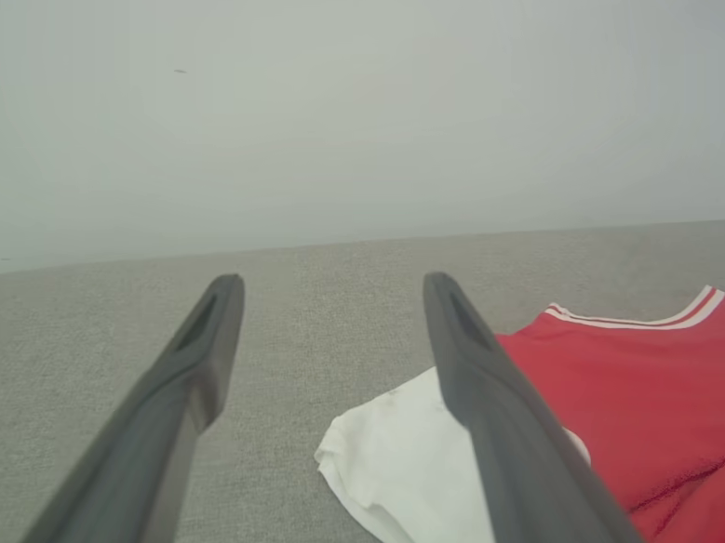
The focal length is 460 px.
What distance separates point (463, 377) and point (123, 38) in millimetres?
569

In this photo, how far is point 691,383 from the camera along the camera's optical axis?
0.905ft

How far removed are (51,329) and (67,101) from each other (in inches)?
12.31

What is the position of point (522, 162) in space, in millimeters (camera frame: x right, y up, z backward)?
(226, 156, -644)

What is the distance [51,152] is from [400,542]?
0.573 meters

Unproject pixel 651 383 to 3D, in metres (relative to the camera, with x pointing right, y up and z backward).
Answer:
(0.173, -0.067, -0.276)

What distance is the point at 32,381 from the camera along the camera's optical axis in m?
0.286

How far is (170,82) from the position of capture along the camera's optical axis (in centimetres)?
51.4

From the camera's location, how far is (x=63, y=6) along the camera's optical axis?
1.507 feet

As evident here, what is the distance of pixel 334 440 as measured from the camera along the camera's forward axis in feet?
0.811

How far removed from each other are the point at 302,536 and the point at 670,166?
2.464 feet

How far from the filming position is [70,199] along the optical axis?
557mm

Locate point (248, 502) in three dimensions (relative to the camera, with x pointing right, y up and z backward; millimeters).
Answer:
(-56, -112, -220)

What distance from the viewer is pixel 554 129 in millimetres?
629

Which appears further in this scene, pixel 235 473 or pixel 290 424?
pixel 290 424

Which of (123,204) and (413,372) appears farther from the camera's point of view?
(123,204)

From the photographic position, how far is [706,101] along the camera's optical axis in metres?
0.651

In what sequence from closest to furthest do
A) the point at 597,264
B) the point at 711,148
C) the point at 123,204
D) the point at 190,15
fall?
the point at 597,264 < the point at 190,15 < the point at 123,204 < the point at 711,148

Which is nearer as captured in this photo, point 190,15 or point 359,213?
point 190,15

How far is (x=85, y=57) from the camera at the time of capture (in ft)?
1.592

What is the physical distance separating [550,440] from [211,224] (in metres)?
0.593

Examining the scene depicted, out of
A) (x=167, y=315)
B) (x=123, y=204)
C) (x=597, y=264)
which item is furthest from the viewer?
(x=123, y=204)

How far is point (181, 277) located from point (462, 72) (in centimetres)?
42.1
